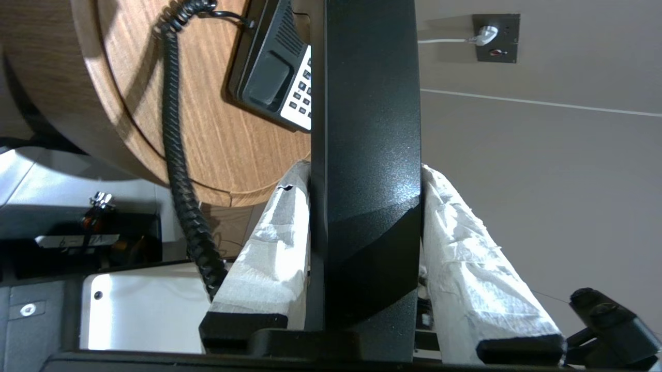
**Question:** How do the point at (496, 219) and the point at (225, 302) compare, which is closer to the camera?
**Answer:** point at (225, 302)

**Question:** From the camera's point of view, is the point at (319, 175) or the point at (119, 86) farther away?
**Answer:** point at (119, 86)

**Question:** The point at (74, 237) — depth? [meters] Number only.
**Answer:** 0.566

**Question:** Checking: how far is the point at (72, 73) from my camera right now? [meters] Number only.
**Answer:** 0.263

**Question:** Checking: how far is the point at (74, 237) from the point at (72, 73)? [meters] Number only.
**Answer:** 0.417

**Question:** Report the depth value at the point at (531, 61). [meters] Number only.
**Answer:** 0.758

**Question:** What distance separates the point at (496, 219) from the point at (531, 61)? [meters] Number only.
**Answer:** 0.395

